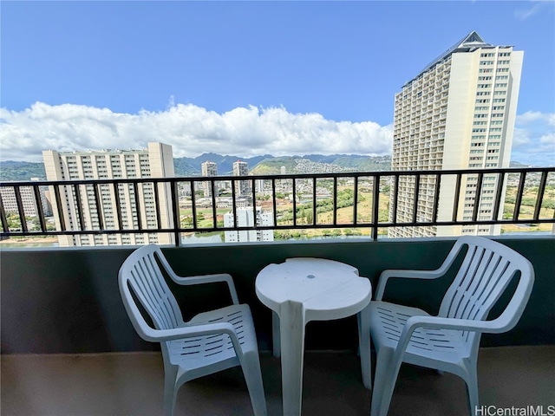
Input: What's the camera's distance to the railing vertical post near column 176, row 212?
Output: 144.7 centimetres.
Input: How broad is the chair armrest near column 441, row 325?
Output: 4.3 centimetres.
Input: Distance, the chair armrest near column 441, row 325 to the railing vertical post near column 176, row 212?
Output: 130.1 centimetres.
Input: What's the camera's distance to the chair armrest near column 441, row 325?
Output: 88.8 centimetres.
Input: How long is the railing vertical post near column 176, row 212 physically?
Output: 36.3 centimetres.
